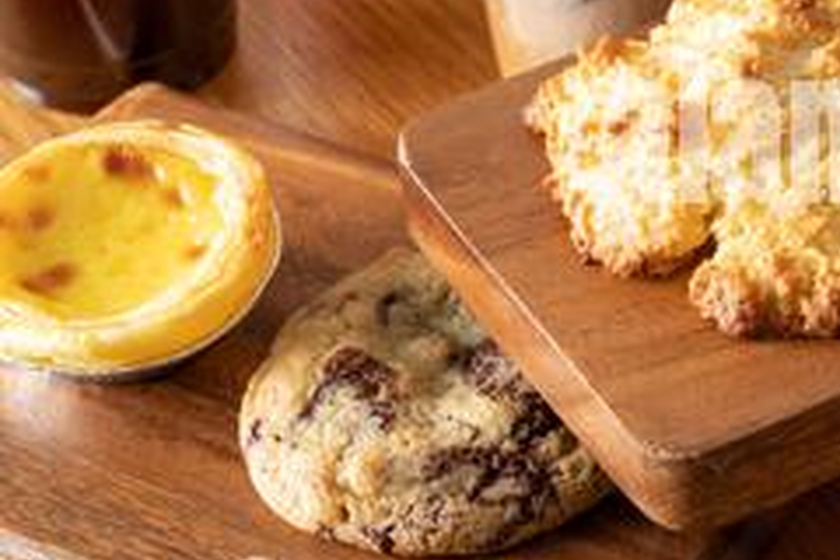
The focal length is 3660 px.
Jaw opening for the chocolate chip cookie? -> 6.9 centimetres.
